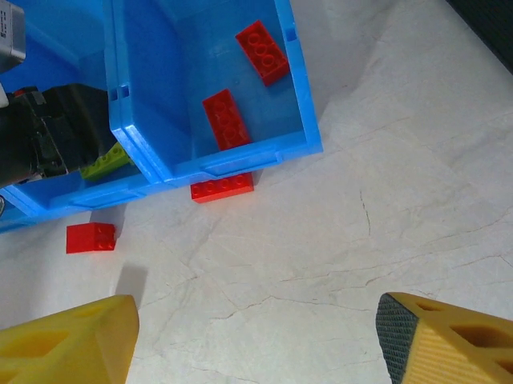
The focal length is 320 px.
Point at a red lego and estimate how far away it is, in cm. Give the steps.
Position in the image: (262, 51)
Opposite edges: (247, 27), (280, 78)
Apparent span = √((280 - 247)² + (78 - 27)²) = 61 px
Actual span ≈ 6.8 cm
Depth = focal length · actual span / apparent span = 320 · 6.8 / 61 = 35.7 cm
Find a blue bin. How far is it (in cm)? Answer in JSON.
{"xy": [161, 55], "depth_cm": 33.7}
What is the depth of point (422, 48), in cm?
31.3
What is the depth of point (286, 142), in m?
0.27
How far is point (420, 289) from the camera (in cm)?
27.6
